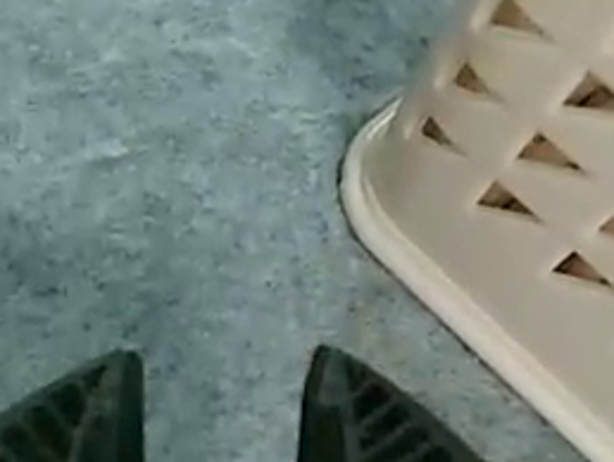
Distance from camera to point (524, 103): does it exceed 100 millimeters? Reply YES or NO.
YES
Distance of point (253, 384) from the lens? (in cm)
I'd say 18.2 centimeters.
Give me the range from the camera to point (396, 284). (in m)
About 0.198 meters from the camera.
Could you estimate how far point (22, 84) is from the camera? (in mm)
195 millimeters from the camera.
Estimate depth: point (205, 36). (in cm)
Point (205, 36) sits about 21.0 centimeters away.
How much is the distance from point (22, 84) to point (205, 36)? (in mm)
It comes to 38 millimeters.
